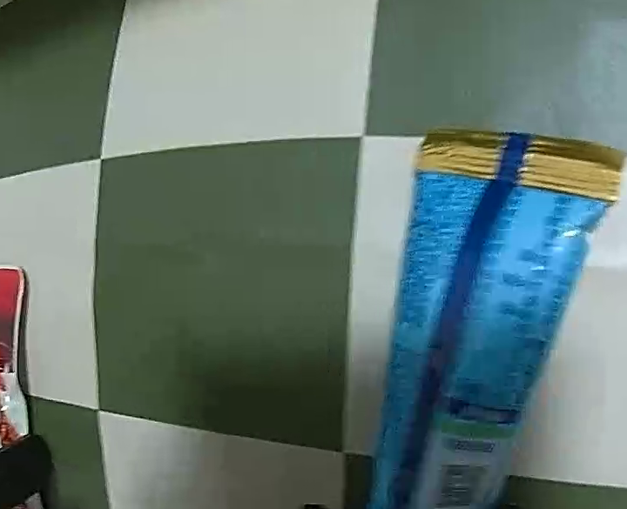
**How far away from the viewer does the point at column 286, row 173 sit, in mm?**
Around 123 millimetres.

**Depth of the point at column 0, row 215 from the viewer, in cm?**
The depth is 16.2 centimetres.

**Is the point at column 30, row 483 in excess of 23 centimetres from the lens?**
No.

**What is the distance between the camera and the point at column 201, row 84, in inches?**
It's 5.2 inches away.

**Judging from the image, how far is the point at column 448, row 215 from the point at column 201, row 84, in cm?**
I'd say 7.2 centimetres.

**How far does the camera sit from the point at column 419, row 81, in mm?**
About 112 millimetres from the camera.

